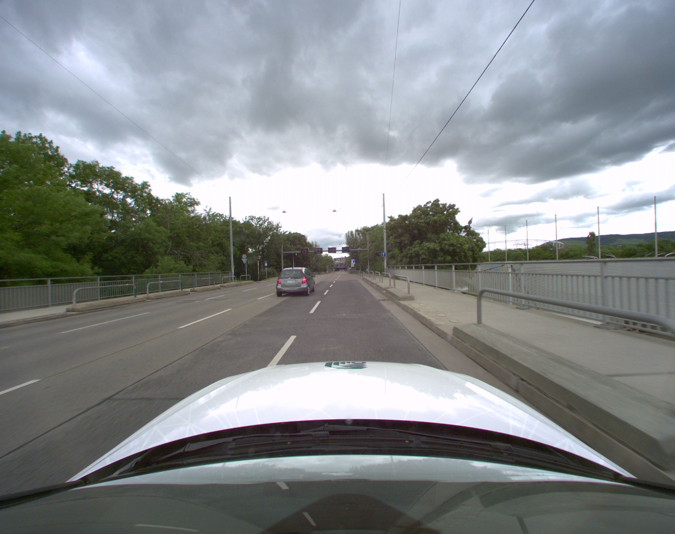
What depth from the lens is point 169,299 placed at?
49.1ft

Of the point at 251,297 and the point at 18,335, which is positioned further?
the point at 251,297

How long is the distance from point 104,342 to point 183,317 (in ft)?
9.04

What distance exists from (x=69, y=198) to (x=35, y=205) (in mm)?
1611

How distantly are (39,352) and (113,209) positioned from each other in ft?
87.4

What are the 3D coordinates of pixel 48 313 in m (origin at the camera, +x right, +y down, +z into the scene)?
(-11.78, 1.88, 10.13)

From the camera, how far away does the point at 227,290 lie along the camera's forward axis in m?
21.0

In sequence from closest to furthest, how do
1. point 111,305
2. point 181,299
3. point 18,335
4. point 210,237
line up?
point 18,335 < point 111,305 < point 181,299 < point 210,237

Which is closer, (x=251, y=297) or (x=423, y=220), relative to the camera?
(x=251, y=297)

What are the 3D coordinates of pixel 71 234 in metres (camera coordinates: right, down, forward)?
(-14.19, -1.58, 13.23)

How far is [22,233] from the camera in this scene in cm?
1331

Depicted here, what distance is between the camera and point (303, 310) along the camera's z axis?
29.7 feet

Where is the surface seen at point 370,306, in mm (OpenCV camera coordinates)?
(1053, 1517, 9459)

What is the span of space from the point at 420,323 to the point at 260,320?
4513 mm

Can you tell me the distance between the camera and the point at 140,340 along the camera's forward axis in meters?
5.48

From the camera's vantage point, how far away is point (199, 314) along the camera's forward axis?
29.1 feet

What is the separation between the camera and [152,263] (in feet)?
83.1

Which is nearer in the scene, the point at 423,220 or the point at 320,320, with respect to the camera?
the point at 320,320

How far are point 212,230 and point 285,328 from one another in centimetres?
3909

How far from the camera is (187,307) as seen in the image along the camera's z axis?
10.8 m

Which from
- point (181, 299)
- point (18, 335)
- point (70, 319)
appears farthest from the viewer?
point (181, 299)

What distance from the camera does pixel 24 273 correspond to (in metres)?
11.9

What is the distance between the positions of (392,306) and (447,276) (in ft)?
15.2
